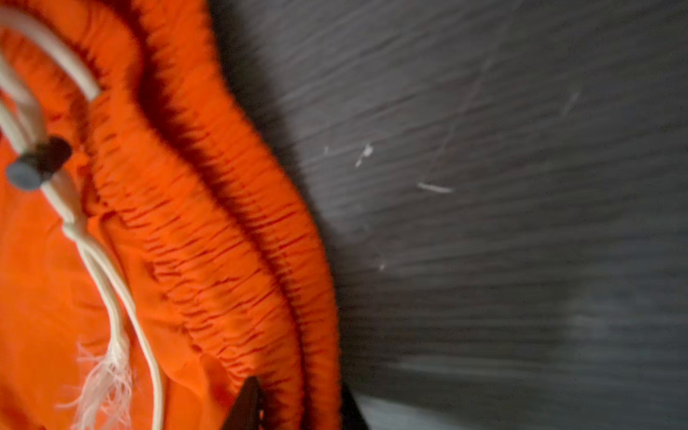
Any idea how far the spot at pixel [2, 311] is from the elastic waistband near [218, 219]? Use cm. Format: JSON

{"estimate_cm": 18.9}

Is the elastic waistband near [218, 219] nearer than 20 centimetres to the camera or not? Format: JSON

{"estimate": true}

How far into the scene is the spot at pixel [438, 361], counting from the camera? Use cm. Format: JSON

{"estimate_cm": 8.3}

